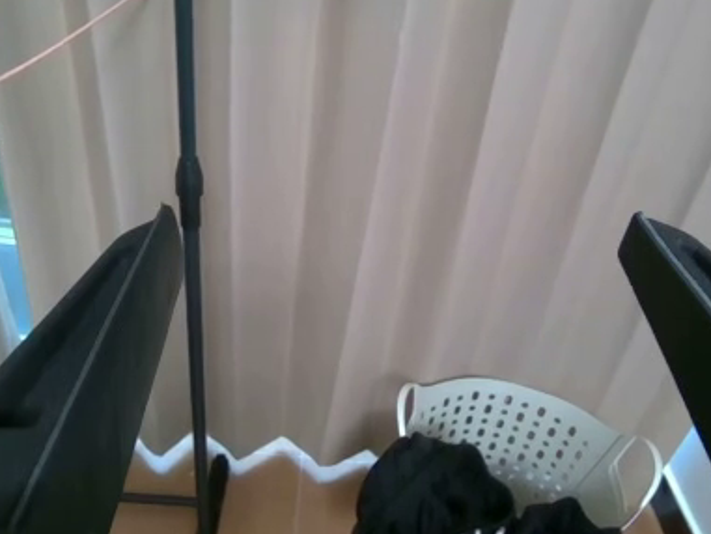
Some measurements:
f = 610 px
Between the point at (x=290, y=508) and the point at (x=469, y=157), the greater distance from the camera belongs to the point at (x=290, y=508).
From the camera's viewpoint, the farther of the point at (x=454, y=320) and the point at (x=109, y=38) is the point at (x=454, y=320).
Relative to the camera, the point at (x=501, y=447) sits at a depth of 1333 mm.
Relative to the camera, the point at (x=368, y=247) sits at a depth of 1049 mm.
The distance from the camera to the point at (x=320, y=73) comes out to 939 mm.
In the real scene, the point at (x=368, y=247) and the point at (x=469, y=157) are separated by 227 mm, point to point.
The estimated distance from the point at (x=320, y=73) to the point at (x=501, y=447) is 878 mm.
